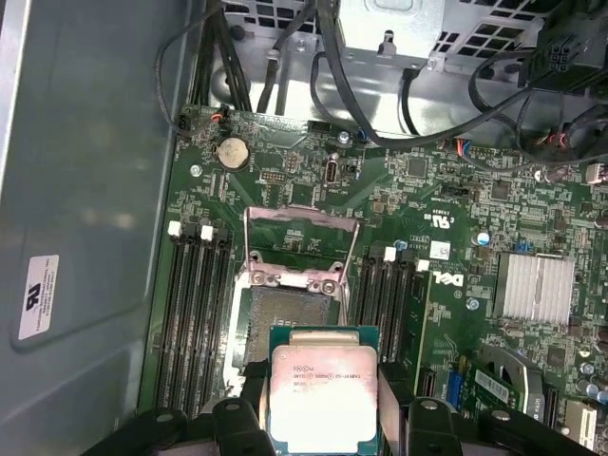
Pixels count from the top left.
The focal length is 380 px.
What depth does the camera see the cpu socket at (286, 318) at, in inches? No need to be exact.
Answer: 10 inches
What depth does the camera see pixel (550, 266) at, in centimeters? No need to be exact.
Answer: 24 centimeters
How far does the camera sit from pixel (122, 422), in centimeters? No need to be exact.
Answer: 24 centimeters
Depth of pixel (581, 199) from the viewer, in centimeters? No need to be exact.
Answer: 26 centimeters
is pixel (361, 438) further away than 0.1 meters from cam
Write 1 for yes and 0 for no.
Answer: 1
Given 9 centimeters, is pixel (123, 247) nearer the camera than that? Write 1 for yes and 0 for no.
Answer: 0
